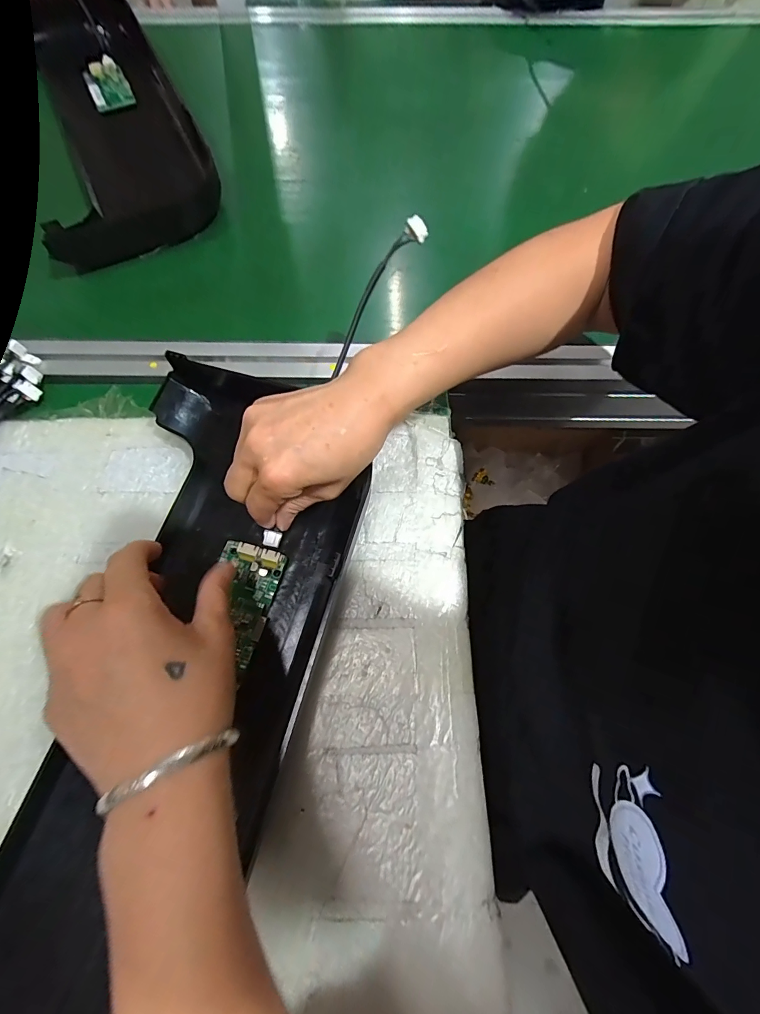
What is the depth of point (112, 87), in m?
0.51
